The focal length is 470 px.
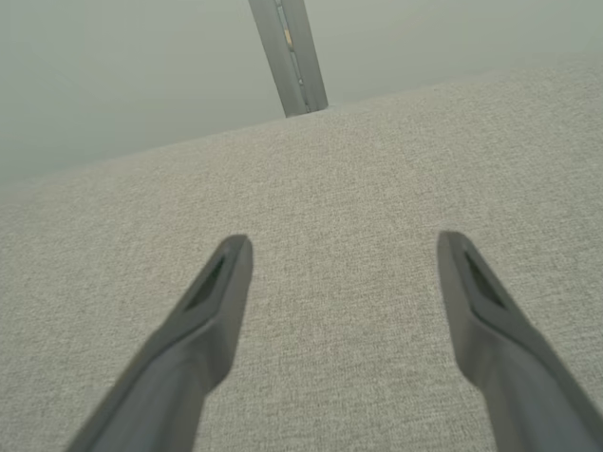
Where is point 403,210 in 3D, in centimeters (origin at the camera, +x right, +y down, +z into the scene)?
(6.2, -0.9, 28.2)

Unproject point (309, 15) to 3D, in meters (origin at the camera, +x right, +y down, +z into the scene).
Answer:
(0.012, -0.308, 0.676)

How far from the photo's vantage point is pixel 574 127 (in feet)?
1.02

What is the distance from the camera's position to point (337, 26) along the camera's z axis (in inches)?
26.85

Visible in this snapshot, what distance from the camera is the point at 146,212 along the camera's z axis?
35.7cm

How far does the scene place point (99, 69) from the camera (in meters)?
0.73

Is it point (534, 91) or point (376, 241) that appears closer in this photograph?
point (376, 241)

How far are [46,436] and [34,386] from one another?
34 mm

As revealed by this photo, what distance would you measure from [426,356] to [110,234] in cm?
24.3

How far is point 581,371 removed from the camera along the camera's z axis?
18.4 cm

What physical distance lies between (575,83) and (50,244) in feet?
1.40

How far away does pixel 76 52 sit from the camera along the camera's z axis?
2.333 feet

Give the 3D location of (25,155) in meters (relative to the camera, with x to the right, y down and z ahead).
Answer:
(-0.471, -0.121, 0.817)

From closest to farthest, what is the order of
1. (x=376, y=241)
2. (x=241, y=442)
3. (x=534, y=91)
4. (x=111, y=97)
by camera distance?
(x=241, y=442) → (x=376, y=241) → (x=534, y=91) → (x=111, y=97)

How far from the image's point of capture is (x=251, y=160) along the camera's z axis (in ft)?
1.27

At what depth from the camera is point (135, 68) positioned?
722 millimetres

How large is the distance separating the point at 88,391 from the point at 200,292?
0.18 meters

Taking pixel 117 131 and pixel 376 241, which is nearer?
pixel 376 241

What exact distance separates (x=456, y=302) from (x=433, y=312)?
0.450 ft

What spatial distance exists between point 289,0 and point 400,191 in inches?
18.93

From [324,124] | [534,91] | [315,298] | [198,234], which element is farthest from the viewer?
[324,124]

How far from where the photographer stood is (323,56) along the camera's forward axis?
2.335ft

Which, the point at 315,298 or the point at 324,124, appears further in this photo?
the point at 324,124
